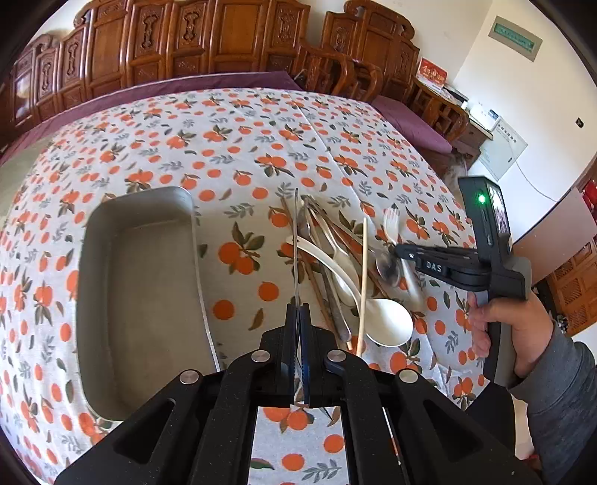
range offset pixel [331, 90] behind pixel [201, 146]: 37 centimetres
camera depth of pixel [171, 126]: 35 centimetres
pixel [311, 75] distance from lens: 79 centimetres
